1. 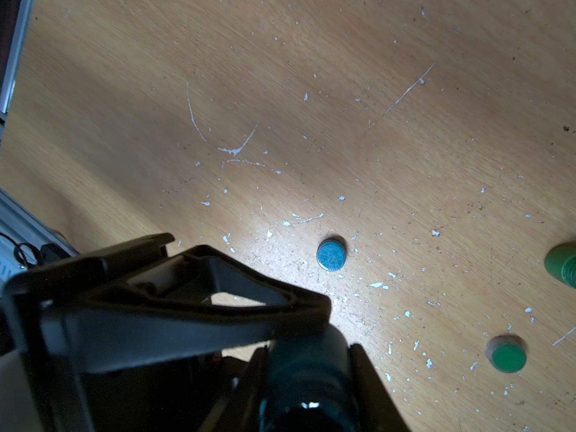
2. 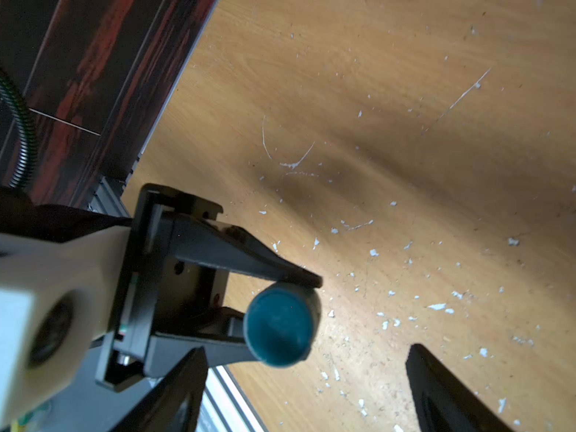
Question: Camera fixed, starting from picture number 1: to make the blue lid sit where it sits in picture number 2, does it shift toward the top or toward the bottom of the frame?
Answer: Toward the bottom.

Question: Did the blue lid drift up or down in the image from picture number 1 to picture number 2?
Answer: Down.

